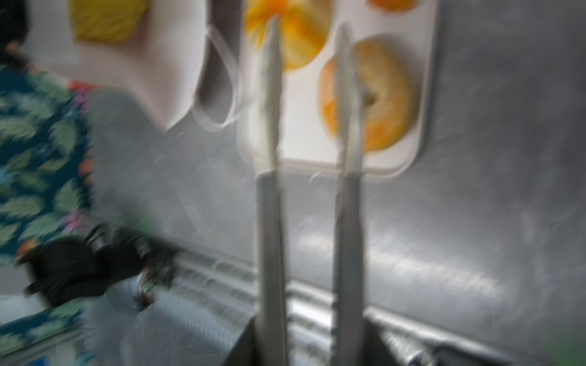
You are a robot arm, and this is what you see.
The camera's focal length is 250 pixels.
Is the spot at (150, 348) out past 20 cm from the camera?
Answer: Yes.
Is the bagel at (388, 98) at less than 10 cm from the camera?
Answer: No.
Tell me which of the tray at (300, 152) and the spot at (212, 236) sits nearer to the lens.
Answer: tray at (300, 152)
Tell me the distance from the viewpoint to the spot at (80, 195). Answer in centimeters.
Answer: 69.0
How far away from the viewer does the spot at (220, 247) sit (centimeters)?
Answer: 38.6
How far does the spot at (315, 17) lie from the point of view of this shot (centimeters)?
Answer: 24.2
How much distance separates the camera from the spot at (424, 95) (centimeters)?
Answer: 20.6
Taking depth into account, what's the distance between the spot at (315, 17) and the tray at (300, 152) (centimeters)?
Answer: 12.8
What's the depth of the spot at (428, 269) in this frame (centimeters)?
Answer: 22.2
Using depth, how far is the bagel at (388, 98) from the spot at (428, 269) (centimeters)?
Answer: 15.0
